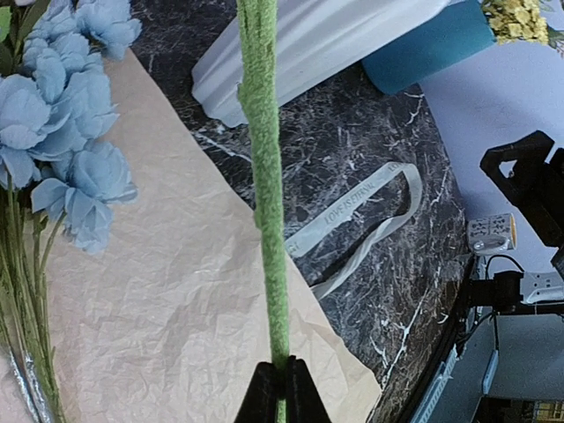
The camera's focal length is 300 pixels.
Along the optical axis, the spot at (439,24) is offset behind the spot at (163,85) by 9 centimetres.
Along the optical axis, the spot at (411,168) is offset behind the spot at (101,77) by 30 centimetres.
Along the optical axis, the spot at (482,385) is offset behind the spot at (87,283) by 50 centimetres.
A straight line from the spot at (163,85) to the spot at (482,385) would be 108 centimetres long.
